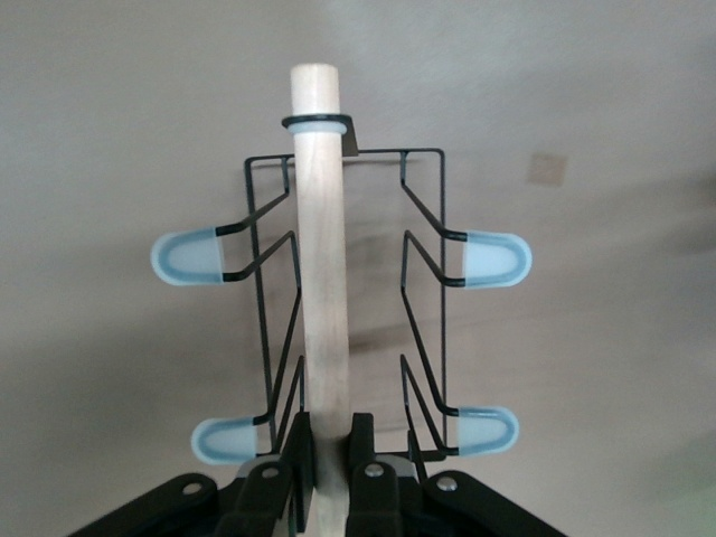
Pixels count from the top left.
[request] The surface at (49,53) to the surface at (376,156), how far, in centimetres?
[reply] Looks like 23.2 cm.
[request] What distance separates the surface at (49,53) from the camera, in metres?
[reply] I'd estimate 0.290 m.
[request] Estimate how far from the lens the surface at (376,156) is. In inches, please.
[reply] That's 12.8 in.
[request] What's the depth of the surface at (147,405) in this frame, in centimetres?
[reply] Maybe 36.6 cm.
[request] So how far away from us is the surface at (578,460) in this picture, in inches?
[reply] 16.5 in from the camera.
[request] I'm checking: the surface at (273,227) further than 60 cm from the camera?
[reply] no
